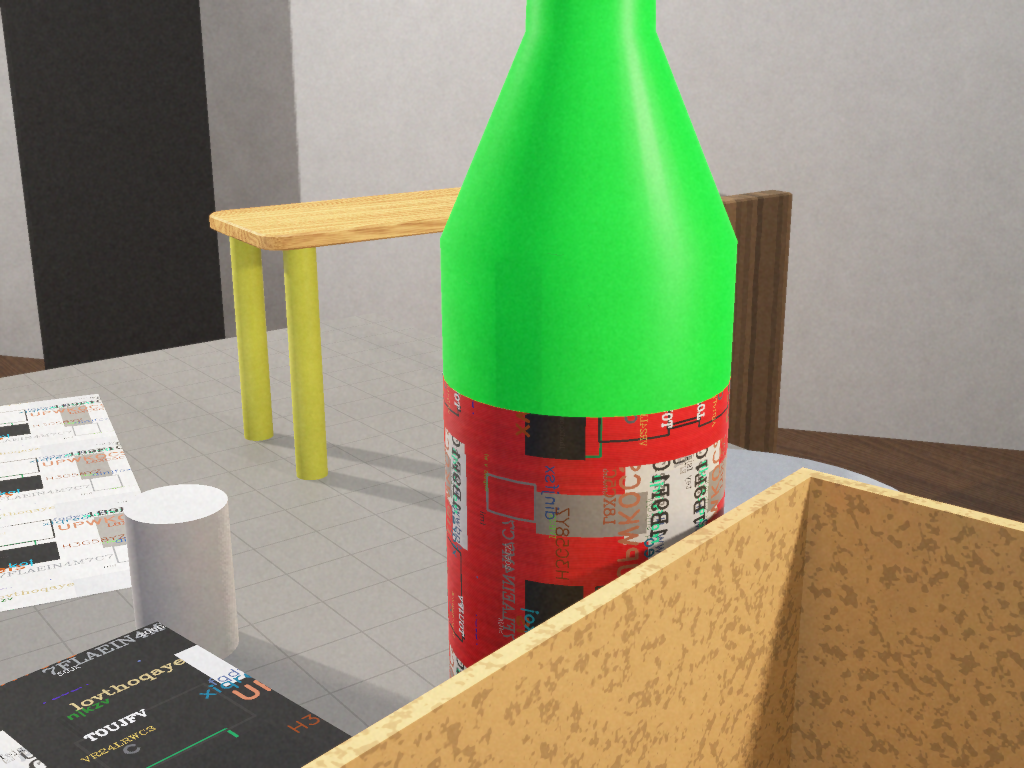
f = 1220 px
### Is the spot at pixel <462, 169> at less than 200 centimeters from the camera?
No

### The spot at pixel <111, 213> nearer to the lens than the cylinder at <183, 564>?
No

### Does the spot at pixel <902, 538> fall at a range of less than 18 centimeters from the camera?
No

### Camera-to-spot at pixel <6, 661> range? Answer in a sentence.
From the lens, the spot at pixel <6, 661> is about 47 centimeters away.

### Do you think the spot at pixel <522, 104> or the spot at pixel <715, 155> is closer to the camera? Answer in a sentence.
Between the spot at pixel <715, 155> and the spot at pixel <522, 104>, the nearer to the camera turns out to be the spot at pixel <522, 104>.

### How far do you reckon the spot at pixel <522, 104> is from the cylinder at <183, 564>? Answer in a sentence.
The vector from the spot at pixel <522, 104> to the cylinder at <183, 564> has a length of 25 centimeters.

